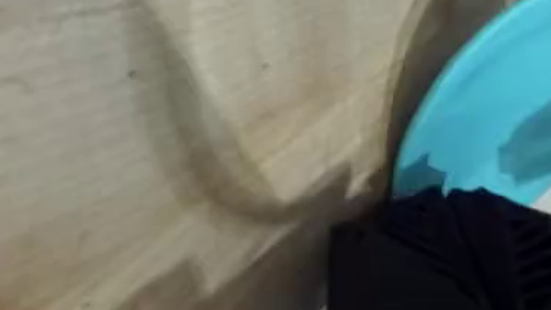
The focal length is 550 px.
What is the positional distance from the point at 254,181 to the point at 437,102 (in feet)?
0.261

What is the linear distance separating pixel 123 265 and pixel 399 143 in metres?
0.100

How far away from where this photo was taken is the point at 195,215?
11.7 centimetres

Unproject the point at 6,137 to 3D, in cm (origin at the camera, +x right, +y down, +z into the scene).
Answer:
(-3.8, -0.3, 8.3)

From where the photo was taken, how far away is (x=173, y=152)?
0.354 feet

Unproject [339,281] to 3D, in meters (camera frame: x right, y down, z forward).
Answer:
(0.016, 0.032, 0.140)

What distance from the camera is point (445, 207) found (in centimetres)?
16.8

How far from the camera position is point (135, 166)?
102 mm

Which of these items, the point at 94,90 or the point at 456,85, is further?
the point at 456,85

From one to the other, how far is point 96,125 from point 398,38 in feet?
0.338

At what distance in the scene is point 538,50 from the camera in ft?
0.589

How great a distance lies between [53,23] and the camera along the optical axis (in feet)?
0.274

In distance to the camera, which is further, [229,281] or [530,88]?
[530,88]

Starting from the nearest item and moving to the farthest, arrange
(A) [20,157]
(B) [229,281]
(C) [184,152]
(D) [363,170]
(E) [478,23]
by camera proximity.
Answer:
(A) [20,157] < (C) [184,152] < (B) [229,281] < (D) [363,170] < (E) [478,23]

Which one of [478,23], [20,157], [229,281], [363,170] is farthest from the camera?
[478,23]

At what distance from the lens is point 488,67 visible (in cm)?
17.4

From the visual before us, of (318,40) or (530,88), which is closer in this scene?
(318,40)

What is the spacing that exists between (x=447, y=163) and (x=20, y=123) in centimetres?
14.3

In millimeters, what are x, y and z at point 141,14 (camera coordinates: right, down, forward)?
(-22, -23, 94)

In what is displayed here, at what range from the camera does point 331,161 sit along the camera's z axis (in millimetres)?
155

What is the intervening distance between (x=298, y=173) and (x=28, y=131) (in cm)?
7.2

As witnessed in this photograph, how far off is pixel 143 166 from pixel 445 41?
0.429ft

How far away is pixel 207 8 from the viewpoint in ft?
0.343
